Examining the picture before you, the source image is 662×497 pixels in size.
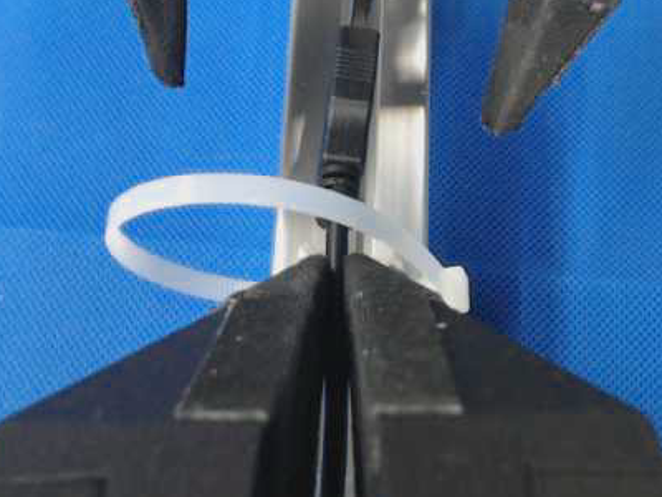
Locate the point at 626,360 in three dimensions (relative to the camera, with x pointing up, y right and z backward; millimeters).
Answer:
(-24, 62, -227)

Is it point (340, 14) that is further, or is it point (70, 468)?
point (340, 14)

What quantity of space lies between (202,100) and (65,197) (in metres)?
0.039

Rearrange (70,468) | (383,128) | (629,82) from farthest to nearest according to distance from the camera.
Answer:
(629,82) > (383,128) > (70,468)

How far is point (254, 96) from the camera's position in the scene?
0.253 meters

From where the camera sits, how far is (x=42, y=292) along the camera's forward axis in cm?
23.3

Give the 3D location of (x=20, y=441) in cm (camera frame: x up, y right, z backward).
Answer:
(-1.4, -2.3, -7.9)

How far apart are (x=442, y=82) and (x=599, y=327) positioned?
69mm

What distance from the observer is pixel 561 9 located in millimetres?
131

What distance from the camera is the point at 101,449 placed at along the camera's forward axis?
7.8 cm

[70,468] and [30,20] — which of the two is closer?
[70,468]

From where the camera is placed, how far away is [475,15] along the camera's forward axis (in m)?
0.263

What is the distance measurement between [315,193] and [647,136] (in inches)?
4.43

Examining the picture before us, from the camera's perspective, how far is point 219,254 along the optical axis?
0.776 feet

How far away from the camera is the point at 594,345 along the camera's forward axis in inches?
8.97

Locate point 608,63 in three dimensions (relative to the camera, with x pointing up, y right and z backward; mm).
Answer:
(44, 67, -258)

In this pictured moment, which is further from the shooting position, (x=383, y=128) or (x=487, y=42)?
(x=487, y=42)

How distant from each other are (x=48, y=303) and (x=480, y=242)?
0.095 meters

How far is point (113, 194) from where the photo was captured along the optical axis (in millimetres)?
243

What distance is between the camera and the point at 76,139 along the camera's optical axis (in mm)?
249

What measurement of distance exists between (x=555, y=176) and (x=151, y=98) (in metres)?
0.096

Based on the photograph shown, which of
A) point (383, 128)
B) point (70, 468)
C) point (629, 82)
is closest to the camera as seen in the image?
point (70, 468)

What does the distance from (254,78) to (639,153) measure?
92 millimetres
